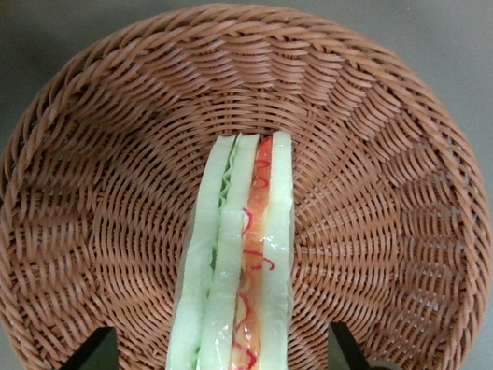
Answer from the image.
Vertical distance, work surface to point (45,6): 0.0 cm
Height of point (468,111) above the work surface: 0.0 cm
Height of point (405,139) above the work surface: 3.8 cm
